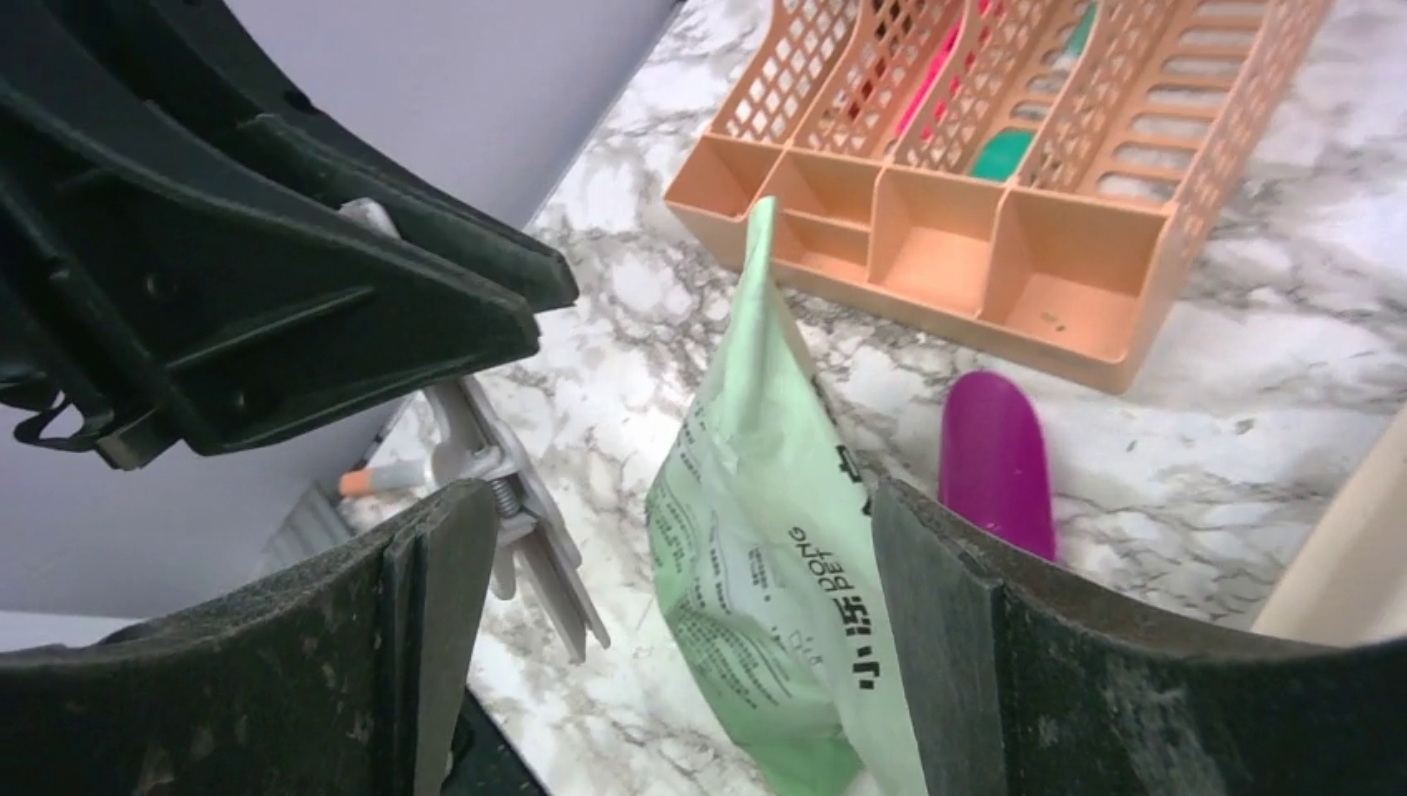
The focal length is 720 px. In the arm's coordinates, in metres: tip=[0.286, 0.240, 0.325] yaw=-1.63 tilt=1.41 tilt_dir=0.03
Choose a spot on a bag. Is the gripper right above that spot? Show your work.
Bag: at (769, 596)
Going straight down, the gripper lands at: (978, 685)
Offset right in the picture ~ -0.071 m
Offset up in the picture ~ 0.032 m
Picture right, in the arm's axes = (cos(yaw), sin(yaw)) = (cos(-1.63), sin(-1.63)) = (-0.059, -0.998)
Picture up, in the arm's axes = (-sin(yaw), cos(yaw)) = (0.998, -0.059)
Move = offset right * picture right + offset up * picture up = -0.071 * (-0.059, -0.998) + 0.032 * (0.998, -0.059) = (0.036, 0.069) m
New position = tip + move = (0.286, 0.240) + (0.036, 0.069) = (0.322, 0.309) m
Length of the move = sqrt(0.036**2 + 0.069**2) = 0.078 m
Lined up (within 0.02 m)? 0.078 >= 0.02, so no
